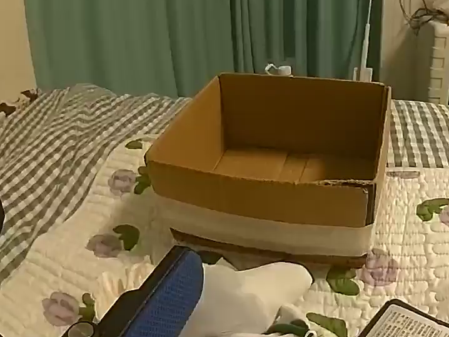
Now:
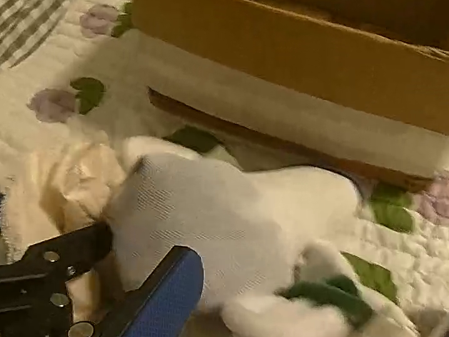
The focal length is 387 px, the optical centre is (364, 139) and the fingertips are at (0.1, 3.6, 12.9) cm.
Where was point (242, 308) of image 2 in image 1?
[238, 336]
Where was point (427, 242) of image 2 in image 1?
[370, 298]
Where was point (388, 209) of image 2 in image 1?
[339, 281]
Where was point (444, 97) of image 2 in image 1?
[344, 206]
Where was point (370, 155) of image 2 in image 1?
[315, 249]
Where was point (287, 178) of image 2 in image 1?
[262, 271]
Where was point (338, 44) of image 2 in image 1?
[274, 190]
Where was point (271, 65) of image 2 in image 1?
[241, 207]
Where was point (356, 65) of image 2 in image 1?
[288, 199]
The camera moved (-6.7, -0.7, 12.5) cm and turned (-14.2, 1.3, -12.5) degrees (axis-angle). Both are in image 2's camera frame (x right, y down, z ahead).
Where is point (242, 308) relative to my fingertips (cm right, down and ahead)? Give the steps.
Match in image 1: (238, 336)
Lens distortion: too large to triangulate
Estimated depth ≈ 12.5 cm
Right of the camera ≈ -4.4 cm
Down from the camera ≈ 6.1 cm
From the fingertips = (right, down, depth) − fingertips = (-4.4, 6.1, 12.5) − (0.1, 3.6, 12.9) = (-4.5, 2.5, -0.4) cm
Between the fingers? no
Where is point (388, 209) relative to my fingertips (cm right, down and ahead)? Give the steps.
Match in image 1: (339, 281)
Lens distortion: small
Corrected for the turn = (339, 281) rotated by (14.2, -1.3, 12.5) degrees = (313, 171)
Shift in x = 313 − 388 = -75 px
Pixels from centre = 313 − 364 = -51 px
Depth = (focal length × move right − pixels from centre × move ahead) ÷ shift = (387 × (-6.7) − (-51) × 12.5) ÷ (-75) = (-2592.9 − (-637.5)) ÷ (-75) = -1955.4 ÷ (-75) = 26.1 cm
Right of the camera = (x − centre x) × depth ÷ focal length = (388 − 364) × 26.1 ÷ 387 = 1.6 cm
Down from the camera = (y − centre y) × depth ÷ focal length = (209 − 139) × 26.1 ÷ 387 = 4.7 cm
From the fingertips = (right, down, depth) − fingertips = (1.6, 4.7, 26.1) − (0.1, 3.6, 12.9) = (1.5, 1.1, 13.2) cm
Between the fingers? no
